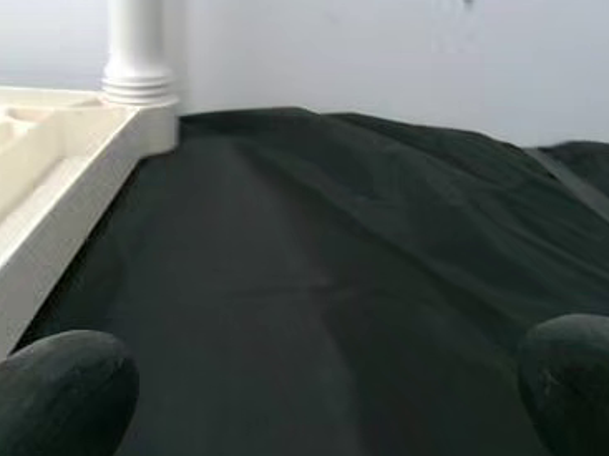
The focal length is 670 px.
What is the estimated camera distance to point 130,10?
46.9 centimetres

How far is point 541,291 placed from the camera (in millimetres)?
329

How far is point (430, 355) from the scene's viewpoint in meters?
0.263

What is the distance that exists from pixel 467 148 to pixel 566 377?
449 millimetres

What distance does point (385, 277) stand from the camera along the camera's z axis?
0.329 metres

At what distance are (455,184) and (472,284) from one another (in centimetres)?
12.9

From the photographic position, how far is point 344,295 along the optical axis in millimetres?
308

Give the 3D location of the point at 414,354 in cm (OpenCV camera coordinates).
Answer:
(4.3, 5.0, 26.4)

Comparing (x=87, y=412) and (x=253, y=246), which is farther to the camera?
(x=253, y=246)

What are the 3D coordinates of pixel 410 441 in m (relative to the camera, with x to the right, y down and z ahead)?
(0.034, 0.069, 0.213)

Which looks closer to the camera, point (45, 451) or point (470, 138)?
point (45, 451)

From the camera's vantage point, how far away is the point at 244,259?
33.6 centimetres

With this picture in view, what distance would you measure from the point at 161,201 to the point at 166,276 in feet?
0.340

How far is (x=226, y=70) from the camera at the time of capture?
506mm

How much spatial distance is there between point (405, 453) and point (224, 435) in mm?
57

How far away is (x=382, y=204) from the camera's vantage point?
41.6 centimetres

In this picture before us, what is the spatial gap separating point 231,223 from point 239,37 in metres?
0.182

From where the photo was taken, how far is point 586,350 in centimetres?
8.6

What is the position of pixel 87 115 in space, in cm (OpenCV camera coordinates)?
(-14.0, -7.2, 43.2)

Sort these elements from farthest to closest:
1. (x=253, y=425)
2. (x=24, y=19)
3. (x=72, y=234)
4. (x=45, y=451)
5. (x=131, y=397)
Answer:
(x=24, y=19) → (x=72, y=234) → (x=253, y=425) → (x=131, y=397) → (x=45, y=451)

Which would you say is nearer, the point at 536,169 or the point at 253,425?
the point at 253,425

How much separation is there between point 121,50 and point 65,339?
422 millimetres

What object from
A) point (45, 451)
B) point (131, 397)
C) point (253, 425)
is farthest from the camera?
point (253, 425)
